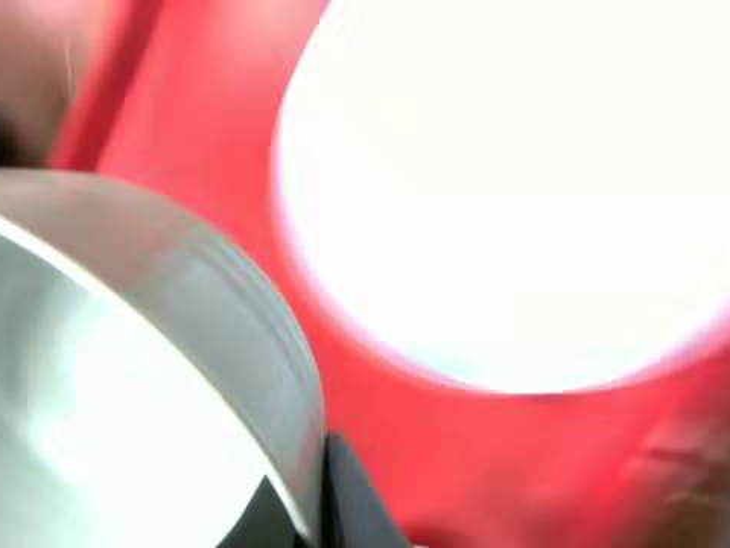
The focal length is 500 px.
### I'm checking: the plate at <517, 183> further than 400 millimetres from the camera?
nope

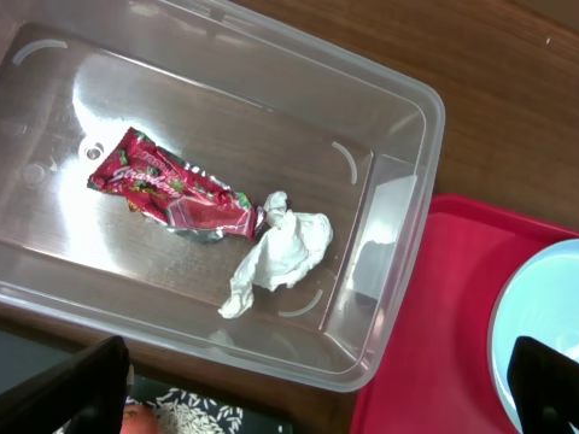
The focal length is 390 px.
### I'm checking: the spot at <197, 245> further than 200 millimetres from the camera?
yep

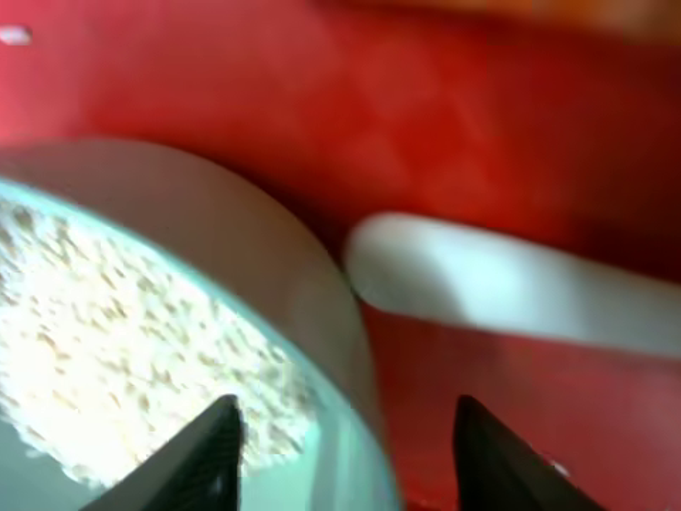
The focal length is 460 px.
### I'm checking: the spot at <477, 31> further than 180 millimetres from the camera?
nope

